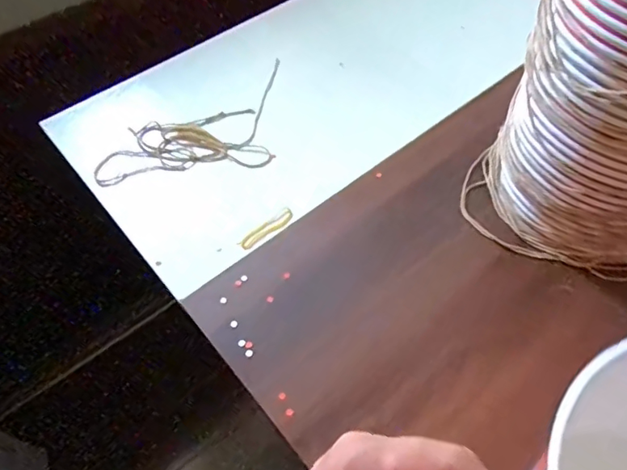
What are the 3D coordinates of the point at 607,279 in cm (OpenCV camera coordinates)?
(24.1, 3.6, 40.2)

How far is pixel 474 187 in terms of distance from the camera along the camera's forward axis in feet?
1.517

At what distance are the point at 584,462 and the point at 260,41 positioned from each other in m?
0.579

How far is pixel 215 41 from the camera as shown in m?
0.627

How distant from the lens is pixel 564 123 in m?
0.341

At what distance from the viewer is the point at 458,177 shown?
1.537ft

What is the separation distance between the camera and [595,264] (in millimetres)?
396

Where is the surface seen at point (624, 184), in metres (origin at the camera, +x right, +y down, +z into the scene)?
(0.214, -0.035, 0.336)

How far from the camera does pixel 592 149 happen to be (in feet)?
1.081

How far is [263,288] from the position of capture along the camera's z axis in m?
0.414

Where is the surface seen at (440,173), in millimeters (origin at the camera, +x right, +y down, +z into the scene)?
(120, -58, 472)

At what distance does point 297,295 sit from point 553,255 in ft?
0.703

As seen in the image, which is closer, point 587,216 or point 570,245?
point 587,216

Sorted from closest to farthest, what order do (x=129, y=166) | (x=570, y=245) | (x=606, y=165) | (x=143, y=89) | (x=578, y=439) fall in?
(x=578, y=439)
(x=606, y=165)
(x=570, y=245)
(x=129, y=166)
(x=143, y=89)

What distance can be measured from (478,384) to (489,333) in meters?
0.044

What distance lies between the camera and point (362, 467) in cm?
19.2

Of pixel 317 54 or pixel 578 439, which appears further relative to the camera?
pixel 317 54

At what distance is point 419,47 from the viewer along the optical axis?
791 millimetres

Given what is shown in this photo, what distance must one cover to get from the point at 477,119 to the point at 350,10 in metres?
0.331

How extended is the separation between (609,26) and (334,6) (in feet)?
1.662

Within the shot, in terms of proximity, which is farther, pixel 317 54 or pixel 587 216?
pixel 317 54

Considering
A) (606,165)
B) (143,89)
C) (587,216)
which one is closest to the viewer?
(606,165)

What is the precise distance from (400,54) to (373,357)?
550mm
